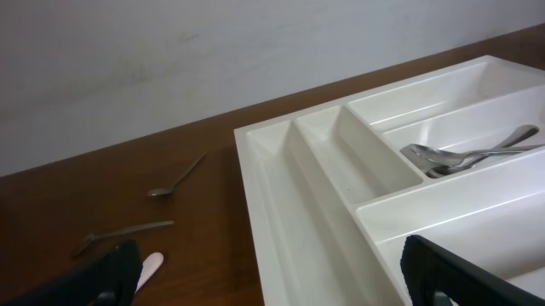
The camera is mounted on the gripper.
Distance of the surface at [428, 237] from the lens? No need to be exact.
About 27 centimeters.
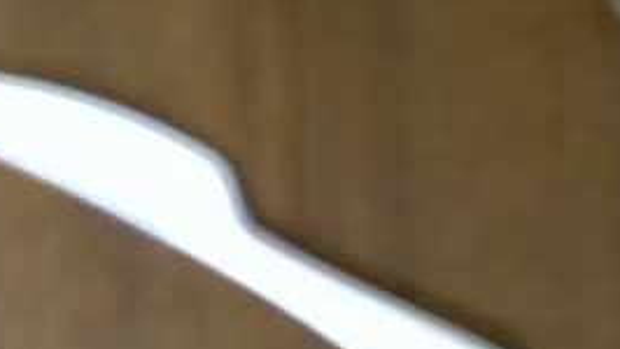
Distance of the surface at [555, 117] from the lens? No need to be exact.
About 21 centimeters.
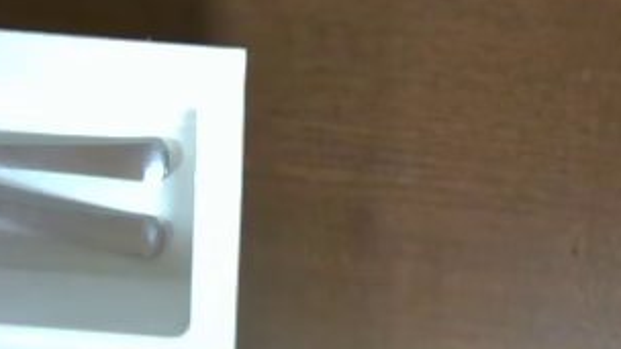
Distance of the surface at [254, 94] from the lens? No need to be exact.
About 32 centimeters.
